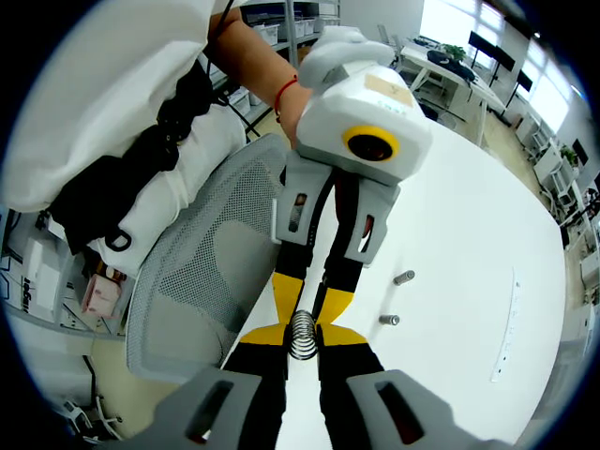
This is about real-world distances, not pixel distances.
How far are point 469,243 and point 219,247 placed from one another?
52.2 centimetres

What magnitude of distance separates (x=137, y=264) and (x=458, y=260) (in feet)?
1.85

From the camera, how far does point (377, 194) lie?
0.13 m

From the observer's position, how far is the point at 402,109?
68 mm

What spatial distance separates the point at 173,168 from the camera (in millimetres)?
165

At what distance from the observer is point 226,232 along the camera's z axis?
1.016 ft

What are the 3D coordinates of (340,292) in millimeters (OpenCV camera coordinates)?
(26, 42, 134)

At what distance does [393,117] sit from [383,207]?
0.248ft

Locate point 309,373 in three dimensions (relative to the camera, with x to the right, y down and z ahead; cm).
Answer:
(1.0, 23.3, 26.6)

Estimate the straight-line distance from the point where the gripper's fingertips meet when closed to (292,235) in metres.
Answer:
0.06

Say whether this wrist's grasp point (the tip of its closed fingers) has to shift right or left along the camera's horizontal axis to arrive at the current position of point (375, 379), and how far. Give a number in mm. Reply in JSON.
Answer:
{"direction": "right", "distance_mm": 21}

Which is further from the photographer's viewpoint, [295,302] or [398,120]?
[295,302]

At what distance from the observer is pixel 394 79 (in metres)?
0.07

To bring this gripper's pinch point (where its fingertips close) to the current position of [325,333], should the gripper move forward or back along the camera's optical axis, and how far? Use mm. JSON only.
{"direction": "back", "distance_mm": 30}

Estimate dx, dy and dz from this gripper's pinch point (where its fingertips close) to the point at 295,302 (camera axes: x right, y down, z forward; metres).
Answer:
(-0.010, -0.013, 0.006)

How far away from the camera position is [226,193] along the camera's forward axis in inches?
11.33

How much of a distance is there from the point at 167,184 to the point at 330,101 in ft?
0.59

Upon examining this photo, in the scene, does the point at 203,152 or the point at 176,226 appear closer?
the point at 203,152

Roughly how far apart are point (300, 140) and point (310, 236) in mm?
65

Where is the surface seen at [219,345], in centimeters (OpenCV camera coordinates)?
(-15.5, 21.0, 29.9)

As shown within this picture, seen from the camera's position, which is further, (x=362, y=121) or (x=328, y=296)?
(x=328, y=296)

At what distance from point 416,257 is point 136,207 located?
43.9 cm

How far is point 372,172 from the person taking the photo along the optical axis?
0.12 m

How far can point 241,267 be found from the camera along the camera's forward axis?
1.136 feet

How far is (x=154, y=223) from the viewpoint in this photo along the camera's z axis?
0.571ft

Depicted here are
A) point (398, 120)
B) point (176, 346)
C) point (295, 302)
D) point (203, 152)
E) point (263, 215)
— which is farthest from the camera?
point (263, 215)

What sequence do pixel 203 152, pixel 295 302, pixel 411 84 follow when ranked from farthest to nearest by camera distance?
pixel 411 84
pixel 203 152
pixel 295 302
